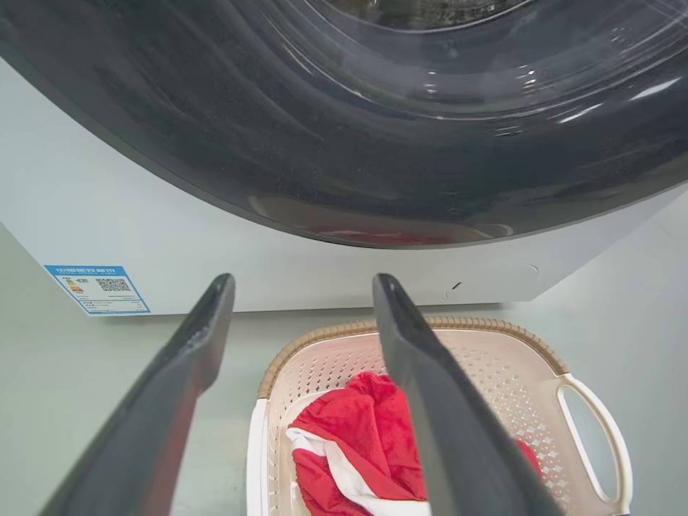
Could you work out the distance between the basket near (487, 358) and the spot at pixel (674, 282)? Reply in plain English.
Approximately 0.629 metres.

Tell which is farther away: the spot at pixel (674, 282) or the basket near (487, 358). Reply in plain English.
The spot at pixel (674, 282), by depth.

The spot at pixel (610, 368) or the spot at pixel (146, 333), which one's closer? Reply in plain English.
The spot at pixel (146, 333), it seems.

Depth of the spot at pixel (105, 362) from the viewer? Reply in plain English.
Looks like 0.373 metres.

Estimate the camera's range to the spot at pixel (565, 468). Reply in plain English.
0.328 metres from the camera.

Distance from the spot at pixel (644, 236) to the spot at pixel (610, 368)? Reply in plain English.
My estimate is 0.388 metres.

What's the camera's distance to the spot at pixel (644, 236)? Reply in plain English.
It's roughly 0.816 metres from the lens.

